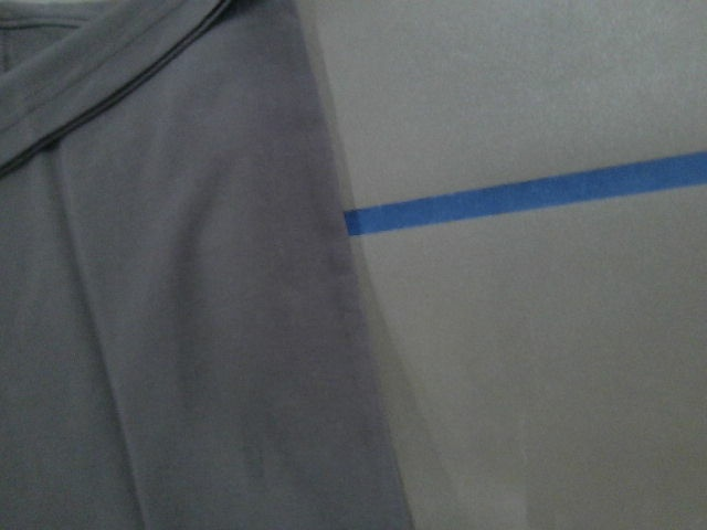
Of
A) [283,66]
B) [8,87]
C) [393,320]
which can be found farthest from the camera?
[8,87]

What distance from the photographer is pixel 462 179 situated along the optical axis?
178mm

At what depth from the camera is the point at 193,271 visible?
0.686 feet

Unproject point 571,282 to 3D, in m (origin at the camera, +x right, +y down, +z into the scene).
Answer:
(0.070, 0.006, 0.165)

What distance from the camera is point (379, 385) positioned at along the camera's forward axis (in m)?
0.18

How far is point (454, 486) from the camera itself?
172 millimetres

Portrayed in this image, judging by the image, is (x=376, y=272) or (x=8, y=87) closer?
(x=376, y=272)

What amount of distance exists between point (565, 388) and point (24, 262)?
0.24 metres

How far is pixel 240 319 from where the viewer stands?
0.20 m

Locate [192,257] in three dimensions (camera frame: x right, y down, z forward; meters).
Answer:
(-0.067, -0.002, 0.210)

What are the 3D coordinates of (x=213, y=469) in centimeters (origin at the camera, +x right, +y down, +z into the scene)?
(-5.5, 8.1, 19.9)

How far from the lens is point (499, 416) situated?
0.554ft

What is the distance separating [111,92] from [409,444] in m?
0.20

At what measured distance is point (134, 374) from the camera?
0.21 m

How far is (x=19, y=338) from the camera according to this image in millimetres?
236

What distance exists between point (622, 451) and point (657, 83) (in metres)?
0.12

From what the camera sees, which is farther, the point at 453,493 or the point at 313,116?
the point at 313,116

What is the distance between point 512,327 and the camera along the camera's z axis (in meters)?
0.17

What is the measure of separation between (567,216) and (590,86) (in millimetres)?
44

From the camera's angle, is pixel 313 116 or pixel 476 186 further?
pixel 313 116

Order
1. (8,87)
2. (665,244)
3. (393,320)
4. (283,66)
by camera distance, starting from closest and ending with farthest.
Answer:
(665,244) < (393,320) < (283,66) < (8,87)

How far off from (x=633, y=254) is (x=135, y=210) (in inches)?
7.59

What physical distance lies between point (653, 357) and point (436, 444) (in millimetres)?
74
